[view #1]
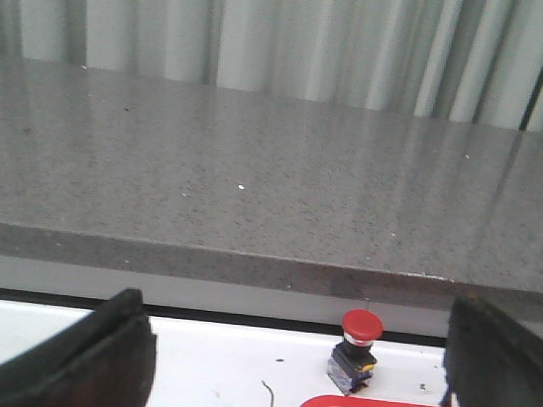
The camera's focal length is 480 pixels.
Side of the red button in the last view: right.
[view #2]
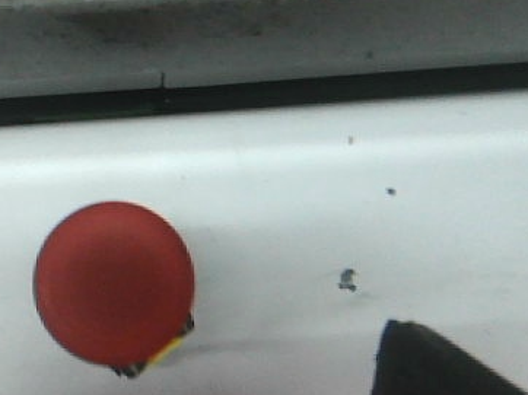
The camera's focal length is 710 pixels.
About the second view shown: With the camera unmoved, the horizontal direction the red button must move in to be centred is right.
